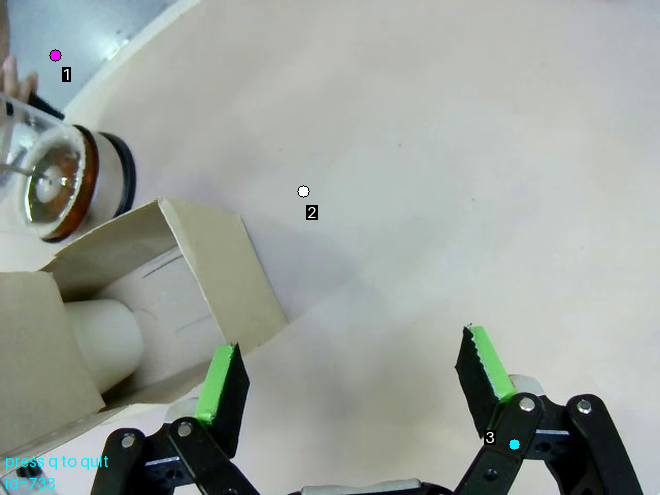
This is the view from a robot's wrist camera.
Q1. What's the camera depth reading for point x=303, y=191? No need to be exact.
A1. Point x=303, y=191 sits about 10 inches away.

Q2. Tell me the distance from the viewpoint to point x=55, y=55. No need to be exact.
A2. That's 53 inches.

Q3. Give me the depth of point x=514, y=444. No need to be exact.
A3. Approximately 3 inches.

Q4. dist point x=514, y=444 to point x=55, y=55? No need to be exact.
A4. It's about 86 inches.

